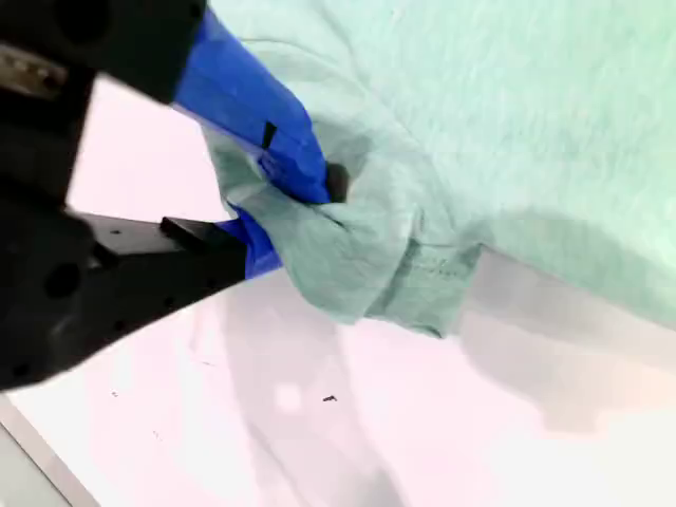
Question: Give the depth of the surface at (547, 410) relative to the camera.
Answer: 102 mm

Question: From where the camera stands, is the surface at (353, 408) or the surface at (508, 458) closer?
Answer: the surface at (508, 458)

Question: From this vantage point, how far off is the surface at (583, 368)?
Answer: 97 mm

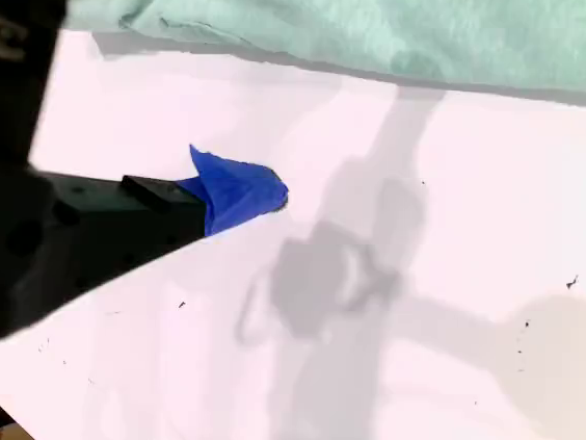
Question: Give the depth of the surface at (435, 247) relative to the camera.
Answer: 151 mm

Question: From where the camera stands, is the surface at (313, 373) or the surface at (159, 58) closer?
Answer: the surface at (313, 373)

Question: From this vantage point, how far off is the surface at (394, 248)?
Answer: 159 mm

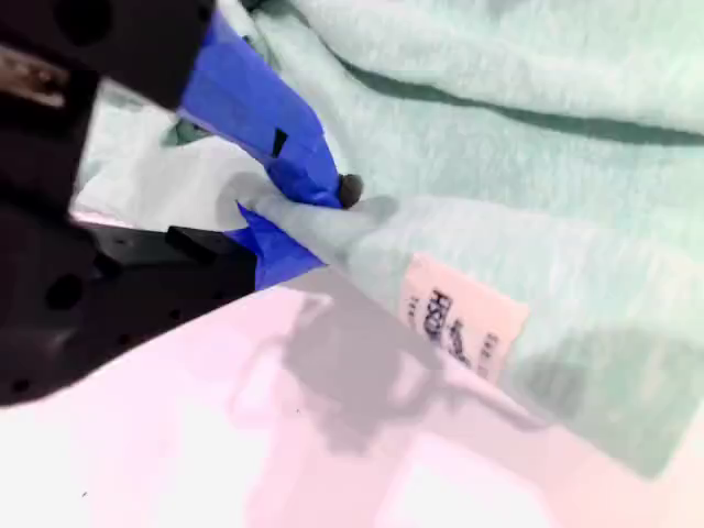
Question: Give the depth of the surface at (246, 496) relative to the camera.
Answer: 168 mm

Question: From where the camera stands, is the surface at (334, 442) or the surface at (215, 356) closer?
Answer: the surface at (334, 442)

Question: From this vantage point, how far off is the surface at (342, 345)?
Answer: 159 mm

